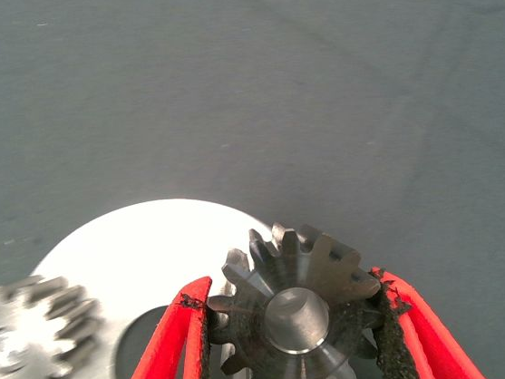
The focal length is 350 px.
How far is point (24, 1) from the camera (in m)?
0.152
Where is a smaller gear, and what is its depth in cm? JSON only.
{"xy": [297, 322], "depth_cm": 8.0}
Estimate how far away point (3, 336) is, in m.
0.114
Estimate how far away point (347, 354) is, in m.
0.081
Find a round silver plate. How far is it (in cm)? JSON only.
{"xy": [149, 245], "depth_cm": 15.0}
